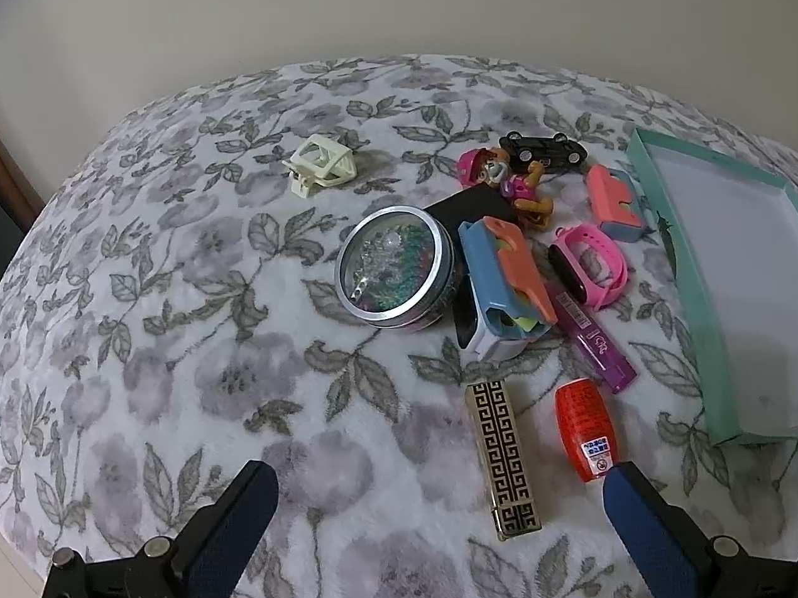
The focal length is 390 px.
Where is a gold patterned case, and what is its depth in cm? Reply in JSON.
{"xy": [504, 458], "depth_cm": 18.0}
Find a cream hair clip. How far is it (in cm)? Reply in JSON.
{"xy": [321, 165], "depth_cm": 27.0}
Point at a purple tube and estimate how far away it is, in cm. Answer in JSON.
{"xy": [594, 344], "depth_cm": 21.0}
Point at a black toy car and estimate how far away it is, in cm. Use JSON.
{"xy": [544, 151], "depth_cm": 27.2}
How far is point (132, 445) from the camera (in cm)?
19.3
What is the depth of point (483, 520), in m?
0.180
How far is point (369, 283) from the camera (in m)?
0.206
